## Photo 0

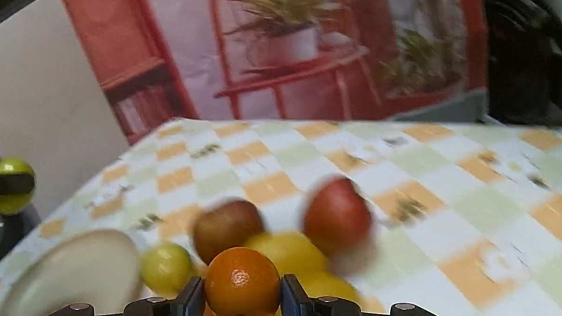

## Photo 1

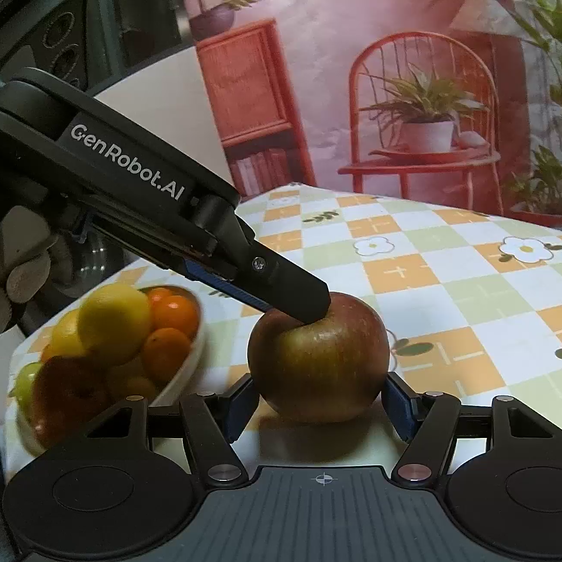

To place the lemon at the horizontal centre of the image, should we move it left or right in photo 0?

right

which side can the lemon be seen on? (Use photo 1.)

left

